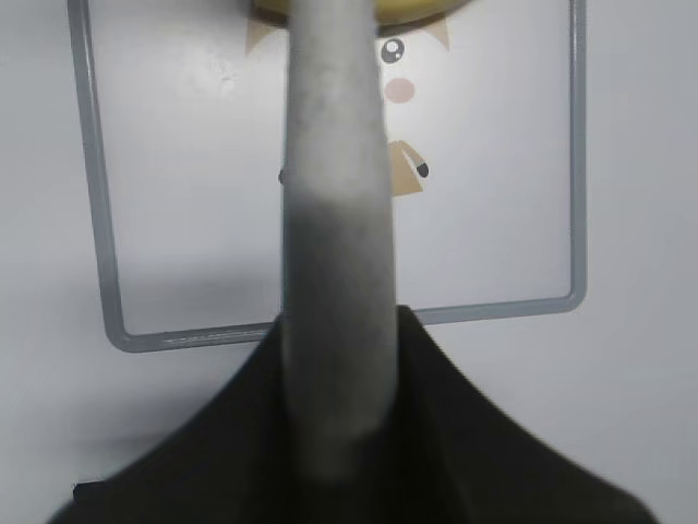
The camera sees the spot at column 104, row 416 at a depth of 24.8 cm.
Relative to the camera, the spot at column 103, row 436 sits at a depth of 24.9 cm.
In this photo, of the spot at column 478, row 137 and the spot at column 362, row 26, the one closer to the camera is the spot at column 362, row 26.
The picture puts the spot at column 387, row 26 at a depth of 23.3 cm.
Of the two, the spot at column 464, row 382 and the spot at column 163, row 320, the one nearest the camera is the spot at column 464, row 382.
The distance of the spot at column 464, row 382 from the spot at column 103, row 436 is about 22.0 cm.
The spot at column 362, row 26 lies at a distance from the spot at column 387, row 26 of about 15.9 cm.
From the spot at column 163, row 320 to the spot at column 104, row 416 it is 5.4 cm.
